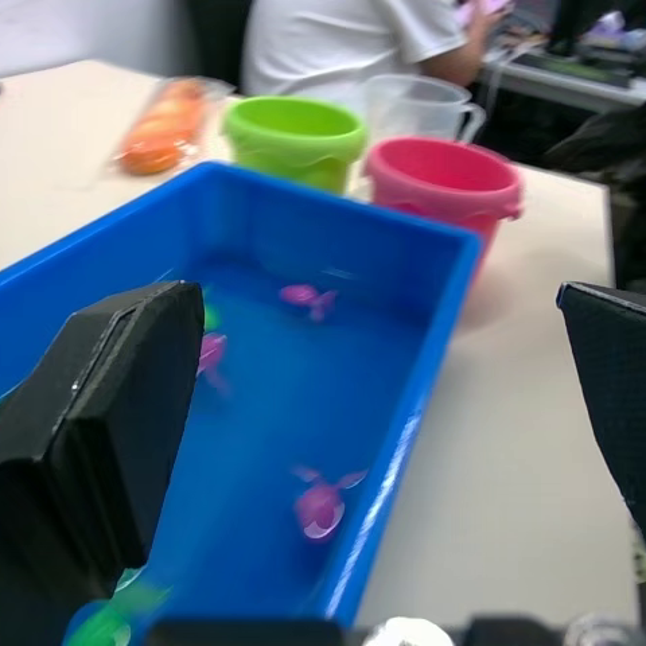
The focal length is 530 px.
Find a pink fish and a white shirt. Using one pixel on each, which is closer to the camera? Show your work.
Pink fish: at (296, 295), depth ≈ 35.9 cm
White shirt: at (308, 47), depth ≈ 92.8 cm
Compare the depths: 35.9 < 92.8
Closer to the camera: pink fish
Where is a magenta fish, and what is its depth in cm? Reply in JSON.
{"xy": [213, 350], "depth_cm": 30.3}
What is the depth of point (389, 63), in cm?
94.3
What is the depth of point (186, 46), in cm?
96.1
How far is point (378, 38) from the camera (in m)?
0.925
